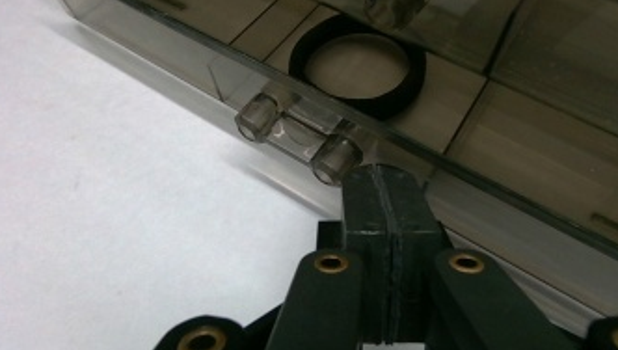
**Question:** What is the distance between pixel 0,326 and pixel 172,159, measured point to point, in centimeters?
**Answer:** 6.1 cm

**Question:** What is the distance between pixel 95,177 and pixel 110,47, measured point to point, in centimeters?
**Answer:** 5.6 cm

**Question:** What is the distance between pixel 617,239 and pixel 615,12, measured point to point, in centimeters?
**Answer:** 7.0 cm

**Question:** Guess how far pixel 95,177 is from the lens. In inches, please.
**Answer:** 5.1 in

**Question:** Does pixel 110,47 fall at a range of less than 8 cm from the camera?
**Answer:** No

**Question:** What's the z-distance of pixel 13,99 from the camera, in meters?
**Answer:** 0.147 m

